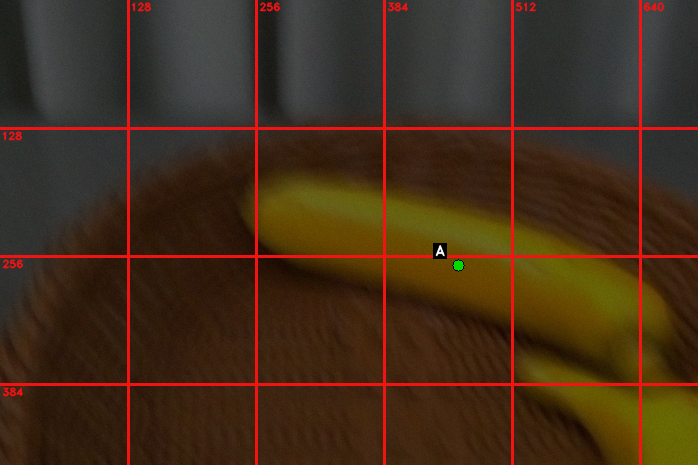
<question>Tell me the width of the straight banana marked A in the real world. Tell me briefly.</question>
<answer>Best guess: 0.040 m.</answer>
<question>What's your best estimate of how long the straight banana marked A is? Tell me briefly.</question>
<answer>I'd guess 0.175 m.</answer>
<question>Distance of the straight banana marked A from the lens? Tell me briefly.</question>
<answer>About 0.373 m.</answer>
